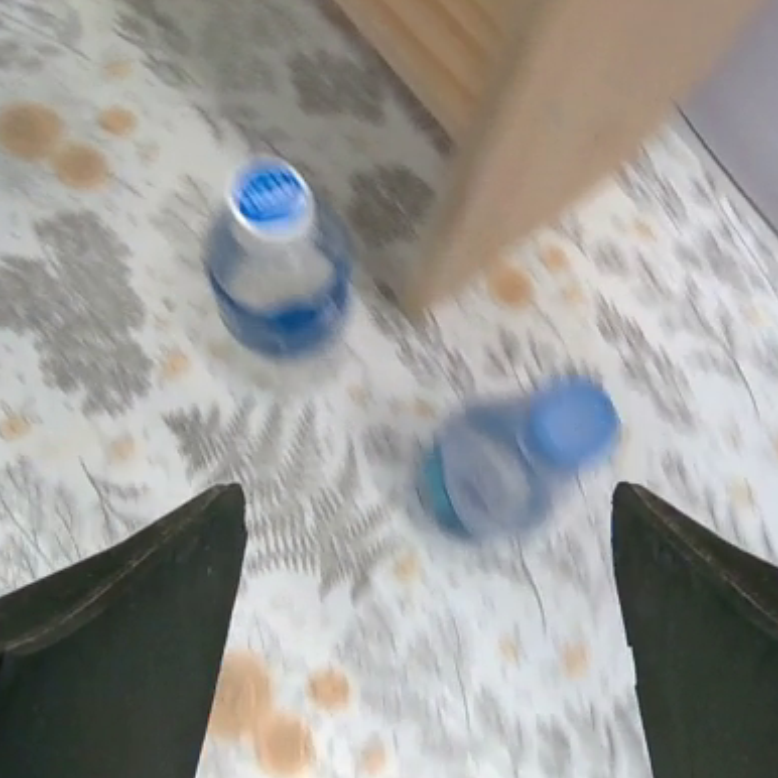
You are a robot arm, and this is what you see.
1. Is the width of the blue cap seen at (x=575, y=422) shorter than 50 millimeters?
yep
2. what sideways direction should the blue cap seen at (x=575, y=422) move in to be centred in the image horizontally?
left
